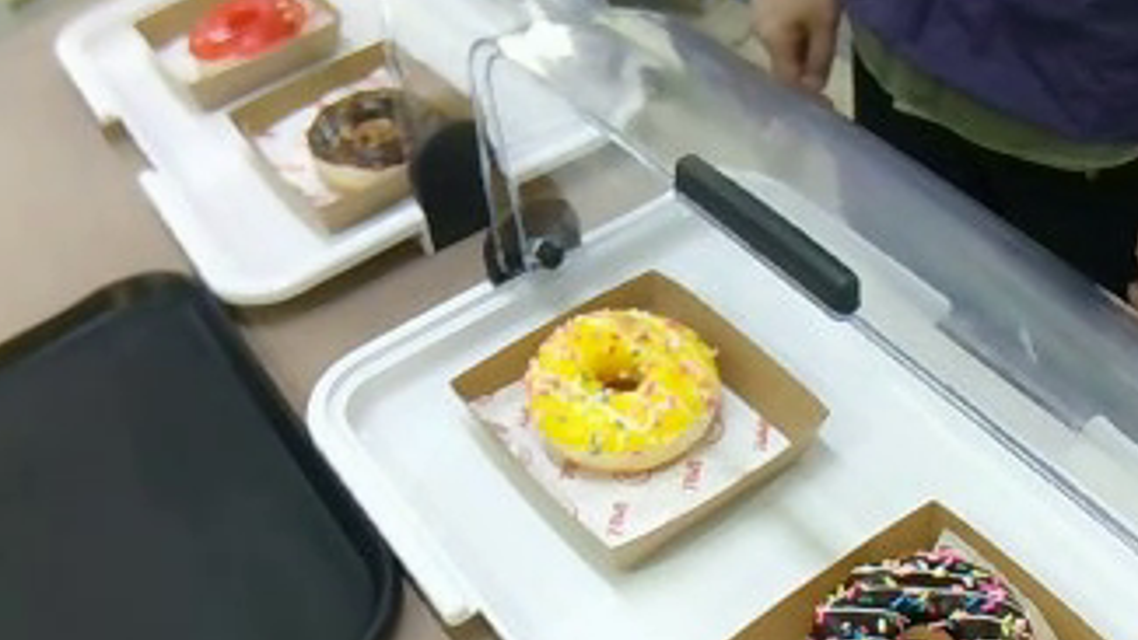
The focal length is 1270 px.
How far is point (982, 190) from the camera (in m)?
0.87
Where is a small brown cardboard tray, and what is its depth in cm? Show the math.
Pixel: (628, 512)
Endpoints: (529, 481), (751, 341)
Size in the image = √((751 − 529)² + (481 − 341)²) = 262 px
True size ≈ 12.9 cm
Distance from the camera = focal length × true size ÷ size in the image = 1270 × 12.9 ÷ 262 = 62.5 cm
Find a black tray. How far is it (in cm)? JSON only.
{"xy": [113, 564], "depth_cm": 59.6}
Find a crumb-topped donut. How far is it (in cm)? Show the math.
Pixel: (628, 389)
Endpoints: (526, 393), (719, 393)
Size in the image = 719 − 526 = 193 px
True size ≈ 9.2 cm
Distance from the camera = focal length × true size ÷ size in the image = 1270 × 9.2 ÷ 193 = 60.5 cm
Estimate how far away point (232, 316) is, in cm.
71.1
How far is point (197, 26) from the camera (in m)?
0.94
